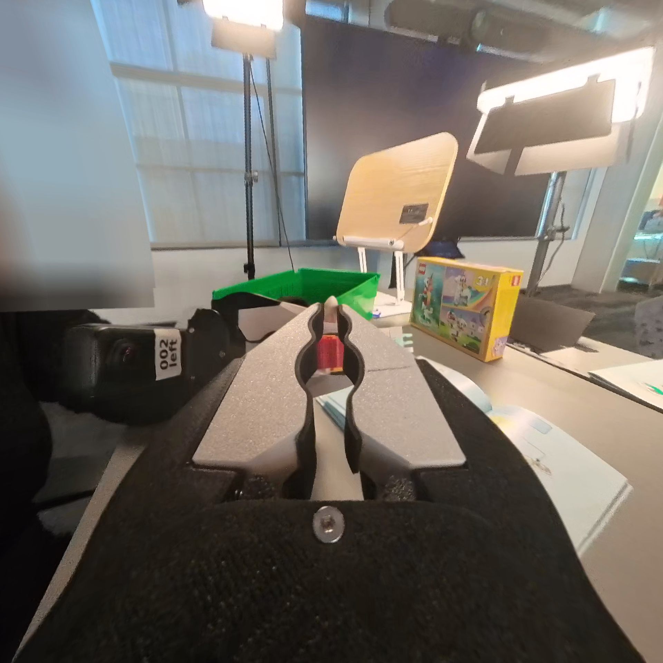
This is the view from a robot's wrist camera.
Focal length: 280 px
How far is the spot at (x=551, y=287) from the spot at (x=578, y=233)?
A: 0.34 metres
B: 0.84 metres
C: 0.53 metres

B

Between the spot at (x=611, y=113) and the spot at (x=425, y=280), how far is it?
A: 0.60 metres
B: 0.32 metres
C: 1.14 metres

B

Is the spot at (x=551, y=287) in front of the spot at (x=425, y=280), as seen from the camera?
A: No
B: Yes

A

